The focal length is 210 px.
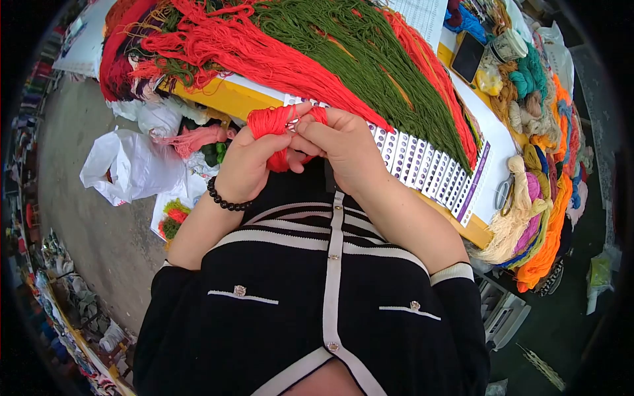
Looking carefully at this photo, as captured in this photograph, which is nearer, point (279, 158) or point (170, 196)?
point (279, 158)

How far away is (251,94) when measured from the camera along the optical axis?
1.179ft

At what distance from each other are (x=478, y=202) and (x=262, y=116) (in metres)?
0.54

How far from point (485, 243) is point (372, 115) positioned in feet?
1.59

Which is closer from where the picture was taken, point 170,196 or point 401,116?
point 401,116

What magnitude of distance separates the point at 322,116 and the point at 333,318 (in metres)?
0.22

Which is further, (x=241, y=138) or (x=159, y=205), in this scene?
(x=159, y=205)

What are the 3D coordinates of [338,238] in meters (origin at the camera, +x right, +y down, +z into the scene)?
(0.031, 0.050, 0.257)

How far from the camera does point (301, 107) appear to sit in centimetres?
23.0

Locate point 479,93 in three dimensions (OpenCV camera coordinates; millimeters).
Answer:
(461, -295, 372)

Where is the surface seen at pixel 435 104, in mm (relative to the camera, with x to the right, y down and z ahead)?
(247, -192, 330)

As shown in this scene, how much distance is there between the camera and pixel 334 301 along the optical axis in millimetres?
191

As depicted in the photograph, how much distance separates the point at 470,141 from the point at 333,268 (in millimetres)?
419

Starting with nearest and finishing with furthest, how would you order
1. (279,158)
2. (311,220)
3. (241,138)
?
(241,138), (279,158), (311,220)

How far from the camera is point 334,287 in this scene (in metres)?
0.20

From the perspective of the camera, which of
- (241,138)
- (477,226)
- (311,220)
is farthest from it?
(477,226)

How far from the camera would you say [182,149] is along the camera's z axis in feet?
2.77

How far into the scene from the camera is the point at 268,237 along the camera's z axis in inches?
9.39

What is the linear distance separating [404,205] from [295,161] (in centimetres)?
14.4

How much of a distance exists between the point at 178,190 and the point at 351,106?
105.9 centimetres

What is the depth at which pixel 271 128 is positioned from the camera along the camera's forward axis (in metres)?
0.22

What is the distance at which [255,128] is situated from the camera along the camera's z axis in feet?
0.71

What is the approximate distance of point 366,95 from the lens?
0.34 m
